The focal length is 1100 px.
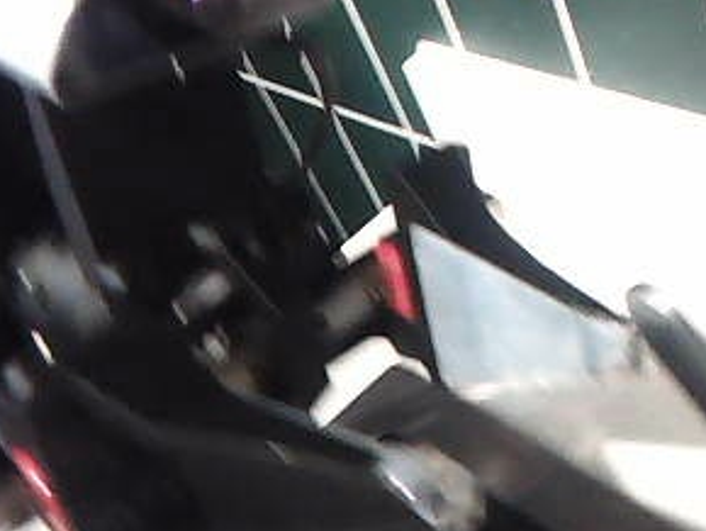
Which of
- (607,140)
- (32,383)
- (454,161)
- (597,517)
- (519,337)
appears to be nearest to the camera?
(32,383)

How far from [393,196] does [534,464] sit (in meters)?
0.14

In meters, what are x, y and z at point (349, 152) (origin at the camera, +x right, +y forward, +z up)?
(-0.001, 0.669, 0.066)

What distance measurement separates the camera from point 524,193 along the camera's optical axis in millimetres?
507

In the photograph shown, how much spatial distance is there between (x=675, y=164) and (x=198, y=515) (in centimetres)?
24.9

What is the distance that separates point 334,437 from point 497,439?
19.4cm

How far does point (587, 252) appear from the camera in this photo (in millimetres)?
465

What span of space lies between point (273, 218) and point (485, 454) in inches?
5.87

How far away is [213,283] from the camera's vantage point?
264 mm

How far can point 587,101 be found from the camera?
436mm

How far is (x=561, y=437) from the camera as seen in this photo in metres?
0.38

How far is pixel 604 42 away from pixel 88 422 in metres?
0.26

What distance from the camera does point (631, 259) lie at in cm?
44.6

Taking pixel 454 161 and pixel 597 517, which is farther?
pixel 597 517

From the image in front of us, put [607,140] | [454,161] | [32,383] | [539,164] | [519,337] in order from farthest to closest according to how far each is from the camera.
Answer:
[539,164] > [607,140] > [454,161] > [519,337] > [32,383]

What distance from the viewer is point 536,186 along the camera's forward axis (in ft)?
1.62

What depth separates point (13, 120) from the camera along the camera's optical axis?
304mm

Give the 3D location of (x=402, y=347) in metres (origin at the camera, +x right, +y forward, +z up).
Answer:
(0.013, 0.299, -0.022)

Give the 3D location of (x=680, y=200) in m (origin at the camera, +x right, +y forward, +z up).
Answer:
(0.125, 0.417, 0.026)

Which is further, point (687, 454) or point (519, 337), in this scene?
point (687, 454)

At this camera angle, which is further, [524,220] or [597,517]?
[524,220]

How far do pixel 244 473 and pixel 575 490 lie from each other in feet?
0.56

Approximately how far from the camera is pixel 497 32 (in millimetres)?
463
